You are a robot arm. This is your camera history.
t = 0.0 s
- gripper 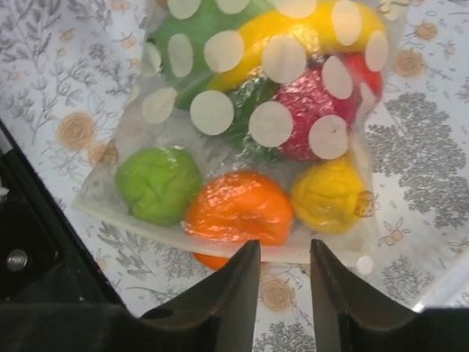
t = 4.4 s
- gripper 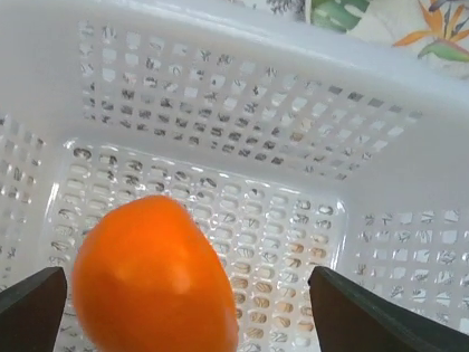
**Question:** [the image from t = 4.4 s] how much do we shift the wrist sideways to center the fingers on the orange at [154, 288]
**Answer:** For the fingers to line up with the orange at [154, 288], the hand should shift 0.012m to the left.

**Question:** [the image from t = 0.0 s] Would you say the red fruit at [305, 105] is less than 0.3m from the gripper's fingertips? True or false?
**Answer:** true

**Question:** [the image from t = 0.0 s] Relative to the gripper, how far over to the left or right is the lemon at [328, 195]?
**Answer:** The horizontal offset in the image from the tool tip to the lemon at [328, 195] is 0.031m to the right.

